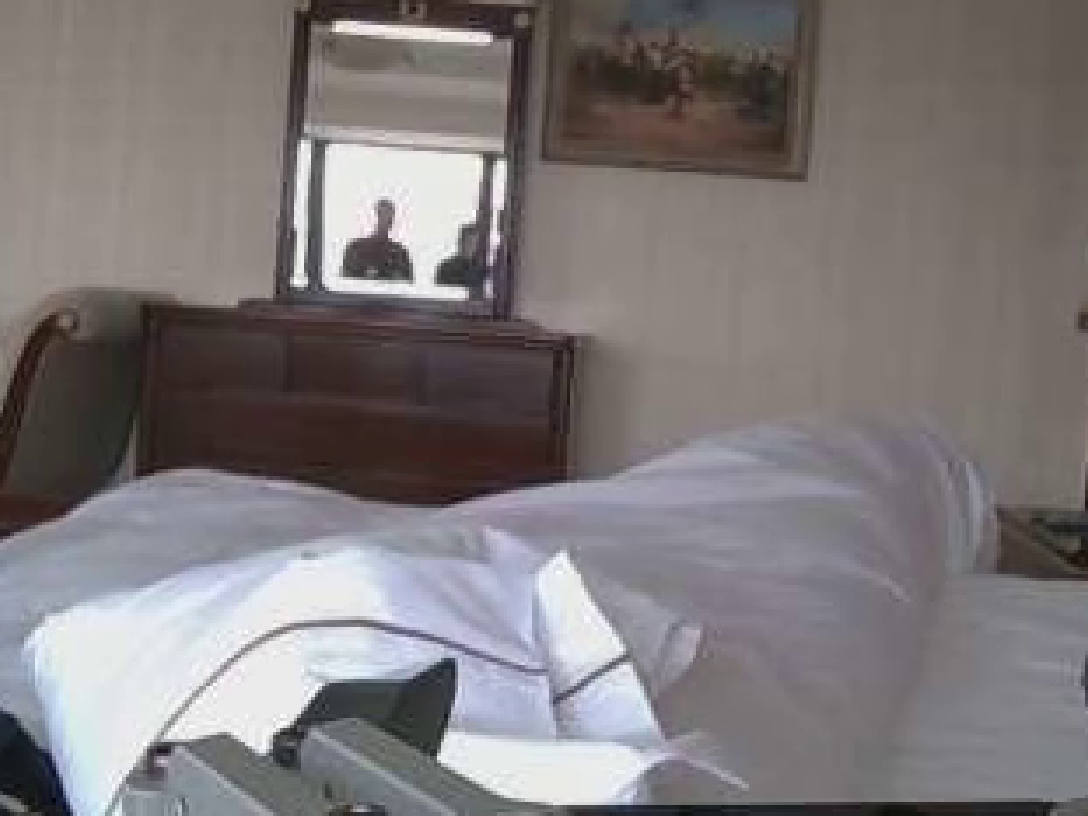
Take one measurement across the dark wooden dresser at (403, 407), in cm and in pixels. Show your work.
Actual size ≈ 113.3 cm
Edges: (145, 391), (567, 418)
Size in pixels = √((567 - 145)² + (418 - 391)²) = 423 px
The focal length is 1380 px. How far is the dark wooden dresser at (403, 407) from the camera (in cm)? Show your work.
Depth = focal length · actual size / size in pixels = 1380 · 113.3 / 423 = 369.6 cm
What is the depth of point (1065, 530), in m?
2.730
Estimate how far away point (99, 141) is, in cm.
412.8
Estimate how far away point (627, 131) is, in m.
4.149
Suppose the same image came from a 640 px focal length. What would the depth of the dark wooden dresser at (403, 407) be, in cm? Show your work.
Depth = focal length · actual size / size in pixels = 640 · 113.3 / 423 = 171.4 cm
